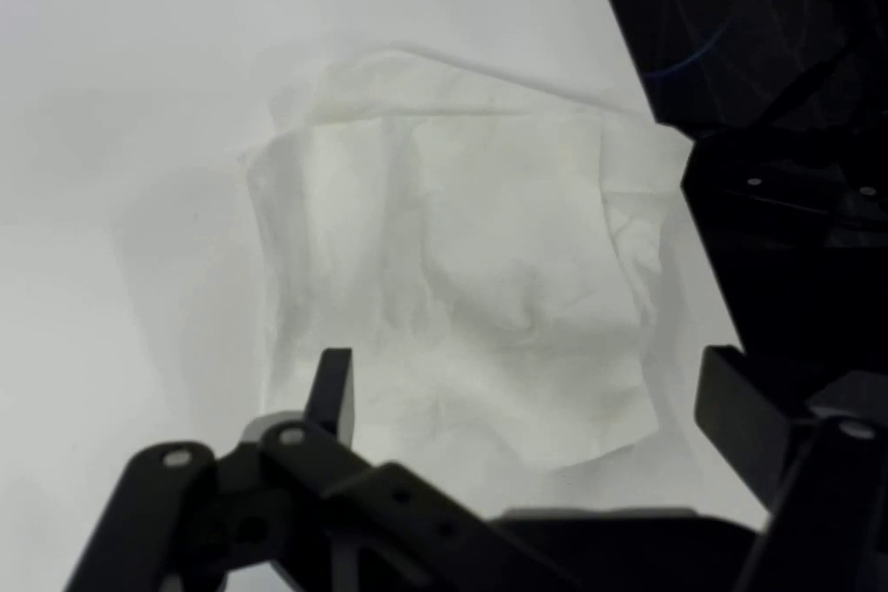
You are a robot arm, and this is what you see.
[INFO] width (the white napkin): 5.0in
